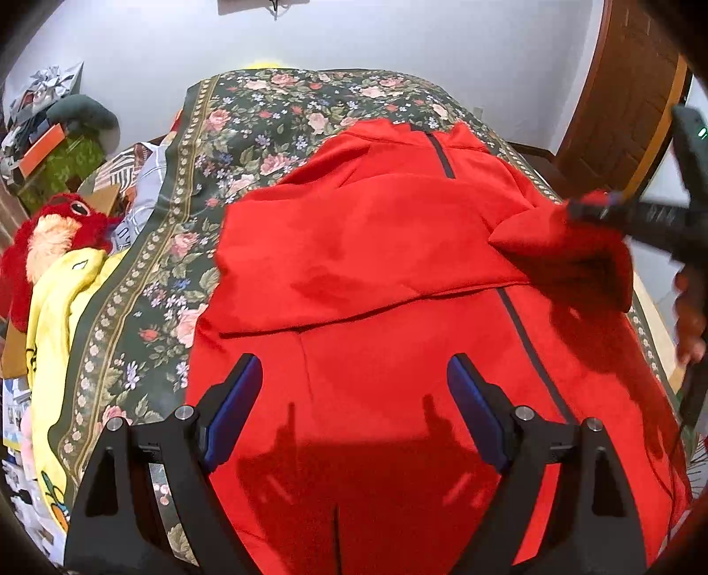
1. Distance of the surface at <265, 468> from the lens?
5.6 inches
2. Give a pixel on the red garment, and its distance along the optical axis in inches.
<376, 248>, 9.5 inches
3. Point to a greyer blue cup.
not in frame
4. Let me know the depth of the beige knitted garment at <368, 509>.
beige knitted garment not found
